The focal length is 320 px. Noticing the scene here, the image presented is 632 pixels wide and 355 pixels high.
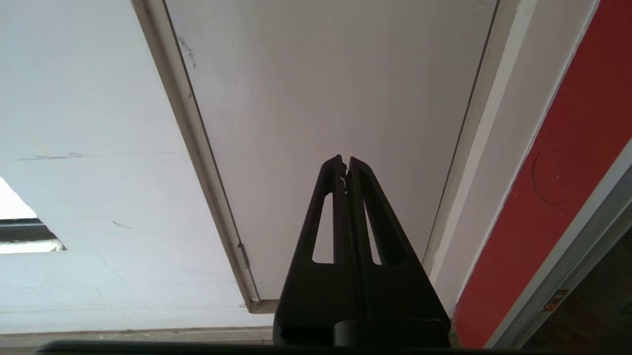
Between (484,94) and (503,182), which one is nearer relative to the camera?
(484,94)

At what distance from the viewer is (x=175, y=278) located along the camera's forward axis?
3.013 ft

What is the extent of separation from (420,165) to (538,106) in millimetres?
233

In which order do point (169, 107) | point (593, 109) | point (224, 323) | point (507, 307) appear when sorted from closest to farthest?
point (593, 109), point (169, 107), point (507, 307), point (224, 323)

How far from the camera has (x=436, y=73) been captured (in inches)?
21.92

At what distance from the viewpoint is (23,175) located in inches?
26.23

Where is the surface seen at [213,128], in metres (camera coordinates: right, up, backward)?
(-0.201, 0.100, -0.623)

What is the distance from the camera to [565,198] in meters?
0.529

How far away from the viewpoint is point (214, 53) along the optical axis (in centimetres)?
53.1

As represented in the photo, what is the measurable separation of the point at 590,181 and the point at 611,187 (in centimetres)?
3.5

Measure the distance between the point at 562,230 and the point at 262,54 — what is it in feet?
1.915

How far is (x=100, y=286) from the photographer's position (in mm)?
946

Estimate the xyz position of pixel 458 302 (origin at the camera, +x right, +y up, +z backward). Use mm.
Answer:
(435, -377, -983)

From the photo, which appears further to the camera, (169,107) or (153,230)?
(153,230)

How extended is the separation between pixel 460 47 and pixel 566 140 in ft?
0.754

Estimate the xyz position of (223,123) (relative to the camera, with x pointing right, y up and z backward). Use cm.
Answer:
(-17.8, 11.0, -61.5)

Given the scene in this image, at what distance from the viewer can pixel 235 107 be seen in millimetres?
594

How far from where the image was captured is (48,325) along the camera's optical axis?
1.115m

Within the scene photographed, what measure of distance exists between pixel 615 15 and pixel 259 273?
0.925m

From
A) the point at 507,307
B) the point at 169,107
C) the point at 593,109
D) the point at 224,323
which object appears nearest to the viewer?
the point at 593,109

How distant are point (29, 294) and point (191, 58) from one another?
0.985m

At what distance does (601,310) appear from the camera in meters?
0.680

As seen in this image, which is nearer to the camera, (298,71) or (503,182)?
(298,71)
